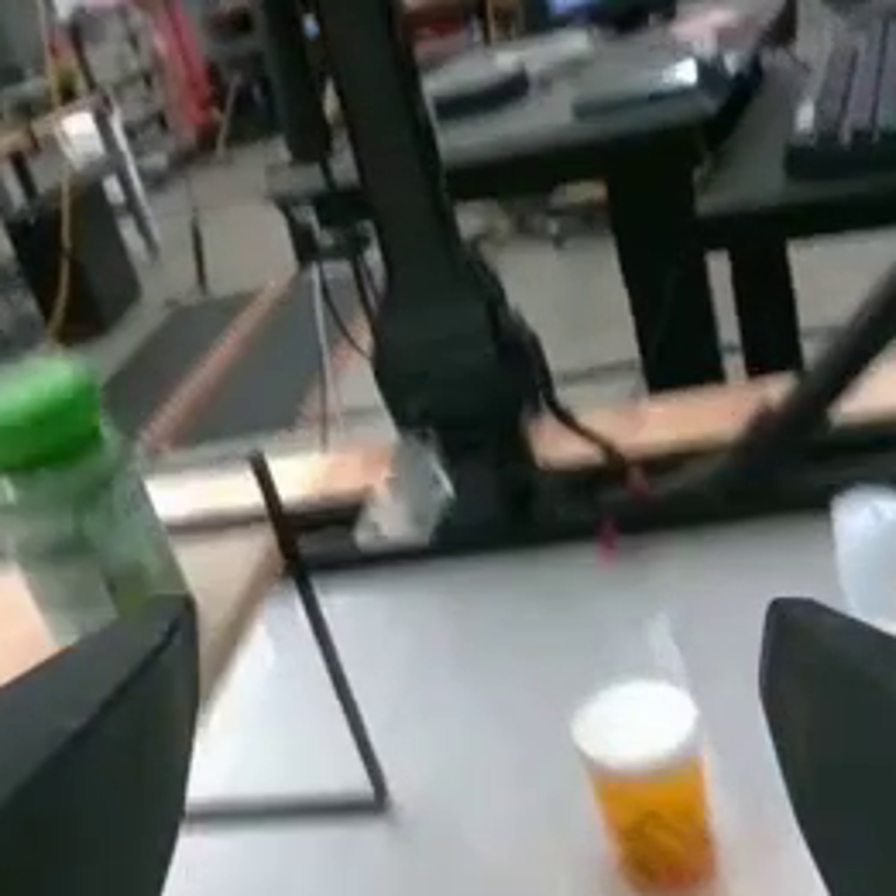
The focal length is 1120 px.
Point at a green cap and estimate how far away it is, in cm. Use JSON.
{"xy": [25, 417], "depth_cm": 34.4}
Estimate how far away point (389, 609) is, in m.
0.630
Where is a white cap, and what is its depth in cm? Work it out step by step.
Location: (636, 726)
Opposite edges: (571, 727), (698, 727)
Size in the image = 698 - 571 = 127 px
Actual size: about 4.5 cm
Distance = focal length * actual size / size in the image = 1120 * 4.5 / 127 = 39.7 cm
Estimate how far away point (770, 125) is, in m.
1.030
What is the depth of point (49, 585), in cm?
36.5
